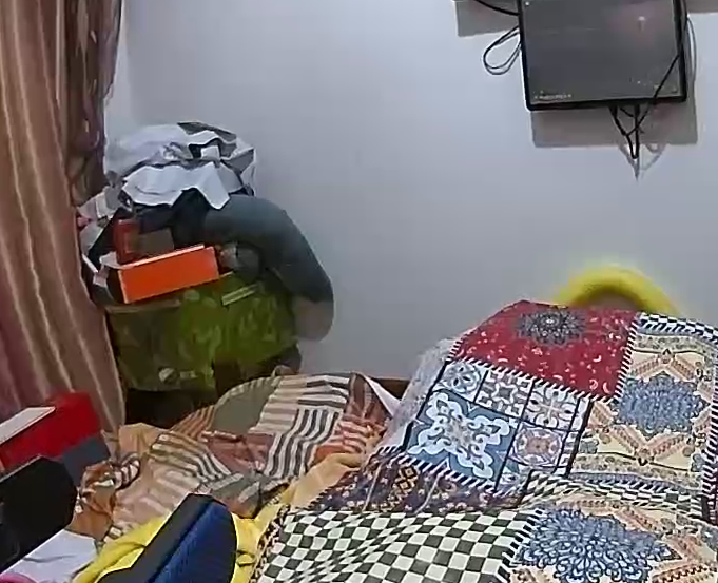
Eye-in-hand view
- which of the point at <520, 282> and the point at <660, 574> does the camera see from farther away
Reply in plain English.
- Between the point at <520, 282> and the point at <660, 574>, the greater distance from the camera belongs to the point at <520, 282>.
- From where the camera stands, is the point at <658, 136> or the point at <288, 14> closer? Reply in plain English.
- Between the point at <658, 136> and the point at <288, 14>, the lens is nearest to the point at <658, 136>.
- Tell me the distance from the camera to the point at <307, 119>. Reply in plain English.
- From where the picture was taken, the point at <307, 119> is about 2.0 m away.
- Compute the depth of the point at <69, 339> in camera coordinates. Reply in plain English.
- The depth of the point at <69, 339> is 1.9 m.
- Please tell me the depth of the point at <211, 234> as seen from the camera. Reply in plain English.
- Along the camera's viewing axis, the point at <211, 234> is 1.8 m out.
